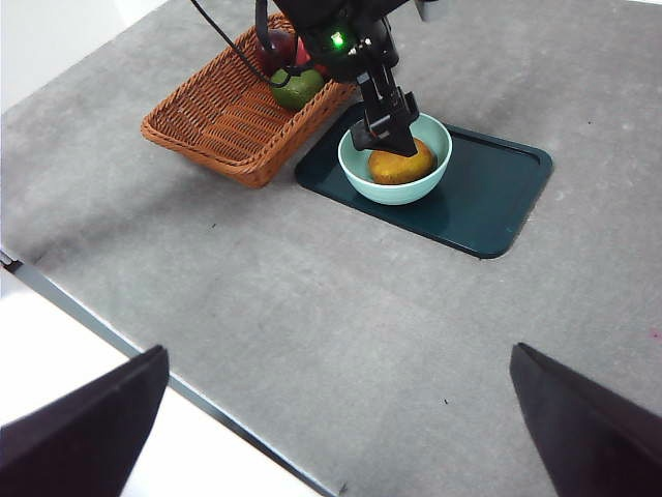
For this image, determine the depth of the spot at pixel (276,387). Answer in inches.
around 16.4in
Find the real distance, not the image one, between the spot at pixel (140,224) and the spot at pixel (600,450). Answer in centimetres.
around 55.9cm
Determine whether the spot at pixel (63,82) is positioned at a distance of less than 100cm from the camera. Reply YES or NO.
YES
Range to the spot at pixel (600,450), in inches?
around 3.4in
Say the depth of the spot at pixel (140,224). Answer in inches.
around 22.1in
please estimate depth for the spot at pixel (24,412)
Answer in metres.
around 0.436m
